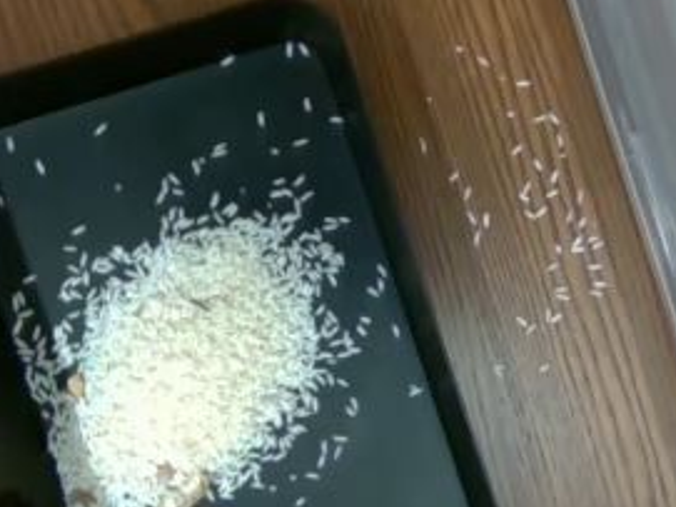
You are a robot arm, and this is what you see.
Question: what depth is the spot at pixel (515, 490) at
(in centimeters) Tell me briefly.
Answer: Roughly 37.2cm from the viewpoint.

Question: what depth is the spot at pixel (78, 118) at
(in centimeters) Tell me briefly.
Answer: Roughly 36.8cm from the viewpoint.

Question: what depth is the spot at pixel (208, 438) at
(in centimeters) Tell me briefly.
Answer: Roughly 37.0cm from the viewpoint.

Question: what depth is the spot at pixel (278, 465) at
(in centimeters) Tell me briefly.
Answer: Roughly 37.0cm from the viewpoint.

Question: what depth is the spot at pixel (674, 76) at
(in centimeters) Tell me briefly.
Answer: Roughly 33.5cm from the viewpoint.

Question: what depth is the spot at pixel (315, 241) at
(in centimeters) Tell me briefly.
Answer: Roughly 36.7cm from the viewpoint.

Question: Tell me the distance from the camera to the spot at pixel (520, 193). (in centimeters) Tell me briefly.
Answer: Looks like 36.8cm.

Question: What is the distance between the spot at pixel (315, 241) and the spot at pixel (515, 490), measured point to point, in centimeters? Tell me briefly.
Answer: Estimated: 14.9cm.

